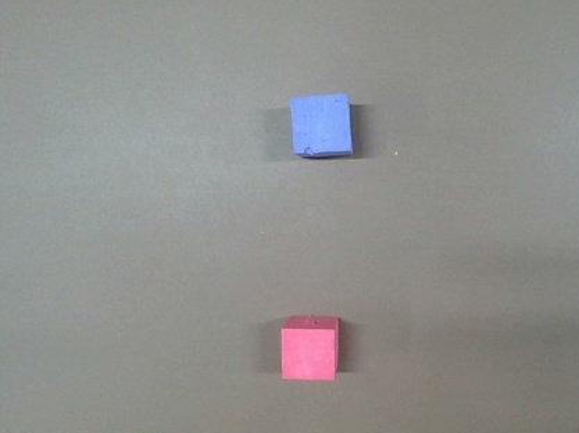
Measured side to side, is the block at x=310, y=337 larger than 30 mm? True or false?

true

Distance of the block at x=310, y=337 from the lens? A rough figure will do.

60 cm

